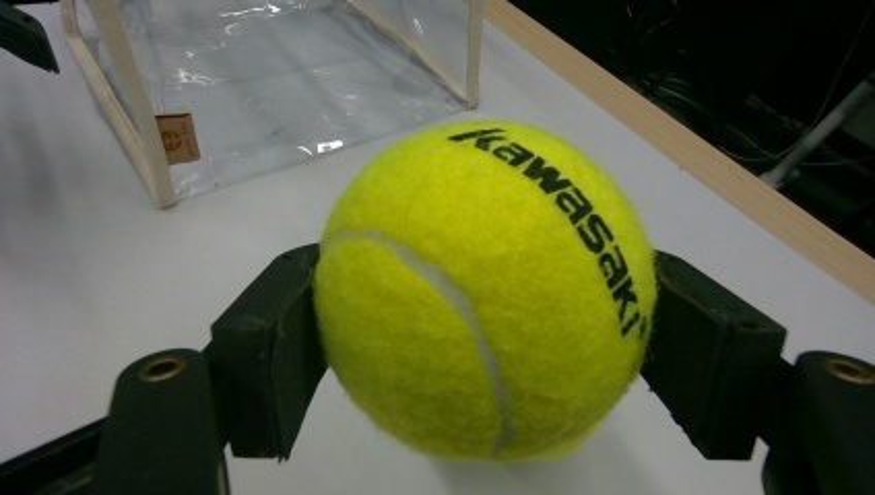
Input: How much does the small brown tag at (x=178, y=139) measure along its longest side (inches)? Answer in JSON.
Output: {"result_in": 1.1}
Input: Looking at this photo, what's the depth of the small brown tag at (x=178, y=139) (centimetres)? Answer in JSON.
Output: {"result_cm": 24.7}
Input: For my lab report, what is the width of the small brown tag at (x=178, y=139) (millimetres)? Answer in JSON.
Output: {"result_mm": 18}
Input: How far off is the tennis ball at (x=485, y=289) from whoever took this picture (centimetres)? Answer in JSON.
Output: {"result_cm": 6.5}
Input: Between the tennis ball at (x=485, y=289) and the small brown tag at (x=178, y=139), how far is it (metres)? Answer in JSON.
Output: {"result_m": 0.245}
